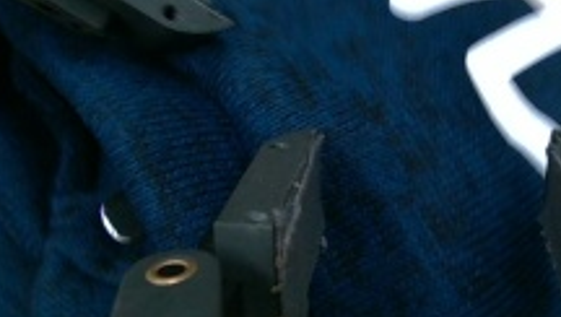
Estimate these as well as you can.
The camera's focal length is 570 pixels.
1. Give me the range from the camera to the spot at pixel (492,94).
0.116 m
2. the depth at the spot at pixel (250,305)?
0.071 m
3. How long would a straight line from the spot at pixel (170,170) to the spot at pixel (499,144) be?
0.062 m
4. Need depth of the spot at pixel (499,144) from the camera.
0.108 m
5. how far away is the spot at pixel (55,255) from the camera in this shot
0.120 m
